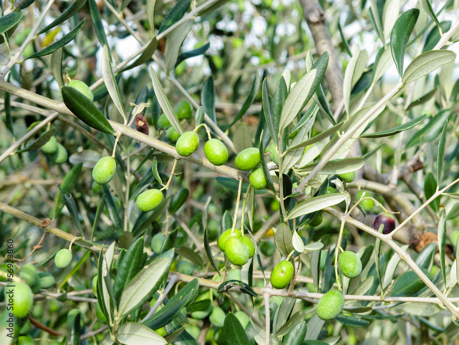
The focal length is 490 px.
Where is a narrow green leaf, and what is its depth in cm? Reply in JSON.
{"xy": [111, 82], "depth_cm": 32.0}
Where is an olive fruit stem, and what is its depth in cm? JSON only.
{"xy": [336, 254], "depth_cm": 30.8}
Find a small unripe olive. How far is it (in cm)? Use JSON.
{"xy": [20, 299], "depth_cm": 28.8}
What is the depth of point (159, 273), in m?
0.266
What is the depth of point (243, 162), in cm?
29.8
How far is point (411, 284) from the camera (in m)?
0.372
